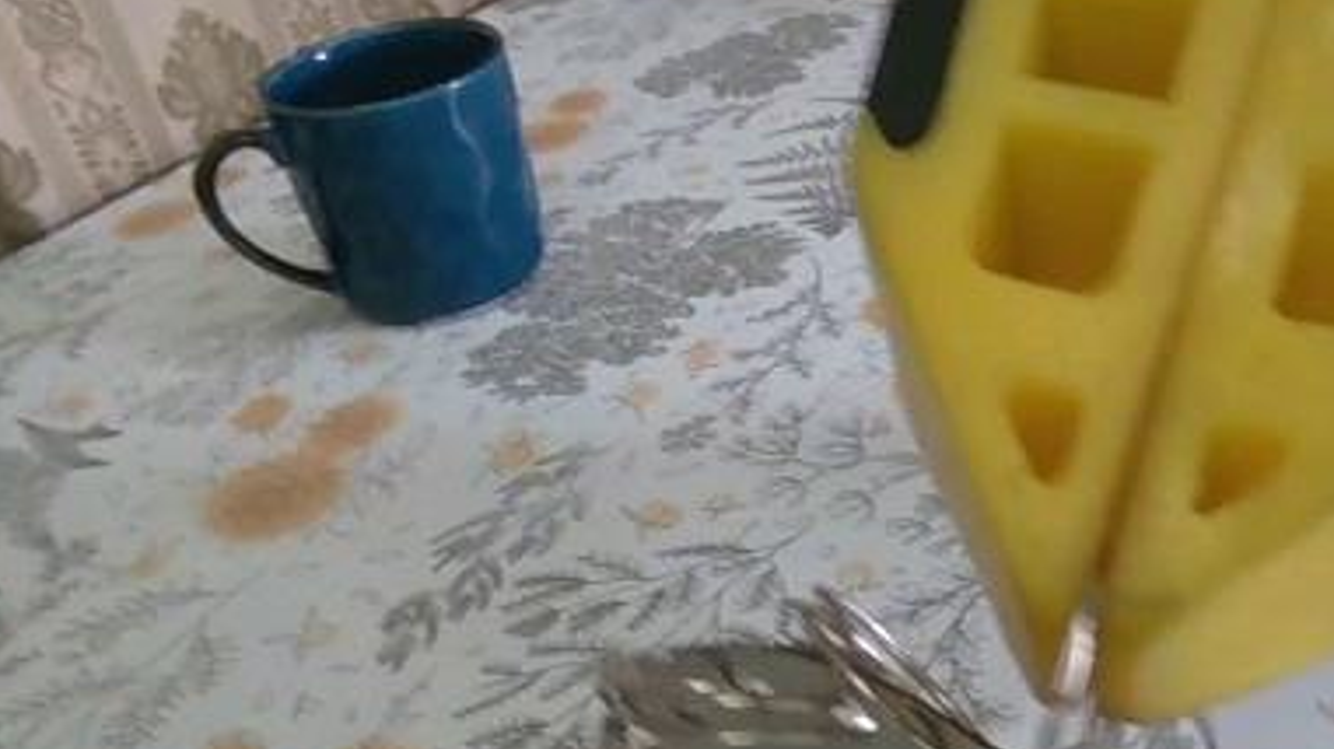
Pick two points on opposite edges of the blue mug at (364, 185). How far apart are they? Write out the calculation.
True size ≈ 11.2 cm
Edges: (335, 39), (392, 324)
Size in pixels = sqrt((392 - 335)^2 + (324 - 39)^2) = 291 px
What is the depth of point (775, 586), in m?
0.370
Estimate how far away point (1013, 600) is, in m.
0.088
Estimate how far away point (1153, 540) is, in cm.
8.3
